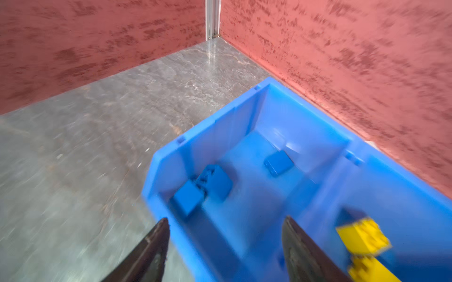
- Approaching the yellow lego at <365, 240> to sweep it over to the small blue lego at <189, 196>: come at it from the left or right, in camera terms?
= right
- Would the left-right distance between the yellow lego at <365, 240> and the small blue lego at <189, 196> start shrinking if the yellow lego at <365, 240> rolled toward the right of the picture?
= no
